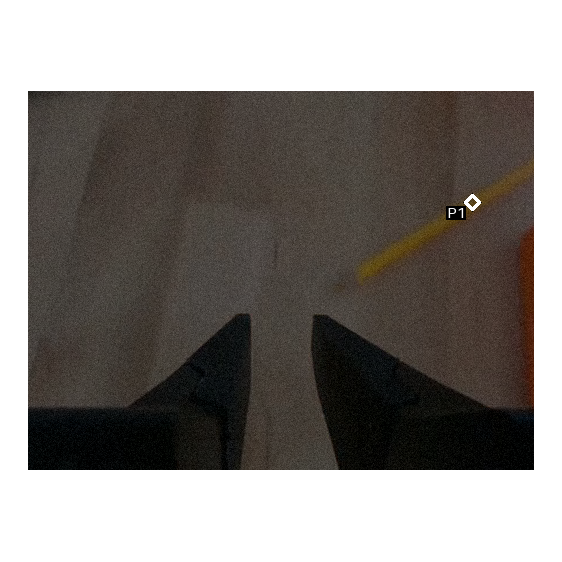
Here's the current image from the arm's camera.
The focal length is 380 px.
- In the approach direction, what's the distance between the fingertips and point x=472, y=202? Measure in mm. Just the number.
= 94
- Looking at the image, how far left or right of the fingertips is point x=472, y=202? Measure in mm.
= right 102
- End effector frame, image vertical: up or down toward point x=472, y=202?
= up
